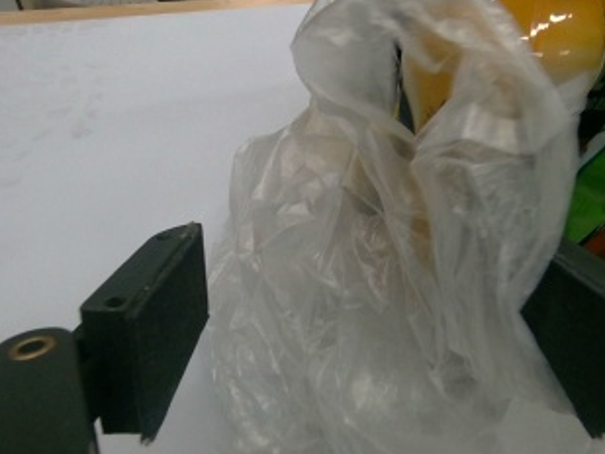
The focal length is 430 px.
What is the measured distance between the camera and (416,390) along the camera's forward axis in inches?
6.46

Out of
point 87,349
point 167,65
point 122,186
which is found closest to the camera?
point 87,349

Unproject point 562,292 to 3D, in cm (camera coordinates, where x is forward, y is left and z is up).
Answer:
(7.8, -4.8, -1.2)

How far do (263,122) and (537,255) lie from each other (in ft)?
0.802

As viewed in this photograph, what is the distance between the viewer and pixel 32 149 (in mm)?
258

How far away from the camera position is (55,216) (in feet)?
0.732

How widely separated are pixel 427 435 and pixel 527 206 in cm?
11.2

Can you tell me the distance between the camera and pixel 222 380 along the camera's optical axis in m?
0.168

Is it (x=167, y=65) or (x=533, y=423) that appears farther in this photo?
(x=167, y=65)

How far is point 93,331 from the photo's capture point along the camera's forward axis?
0.067 metres

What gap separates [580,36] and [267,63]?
278 millimetres

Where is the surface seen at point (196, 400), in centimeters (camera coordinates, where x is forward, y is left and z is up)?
(16.5, 4.1, -6.7)

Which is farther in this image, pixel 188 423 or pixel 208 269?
pixel 208 269

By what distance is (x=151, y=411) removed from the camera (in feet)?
0.238

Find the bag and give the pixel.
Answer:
(384, 284)

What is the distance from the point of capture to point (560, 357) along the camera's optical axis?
79 mm

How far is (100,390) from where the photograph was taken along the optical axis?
6.8 cm

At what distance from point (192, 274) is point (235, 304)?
102 millimetres
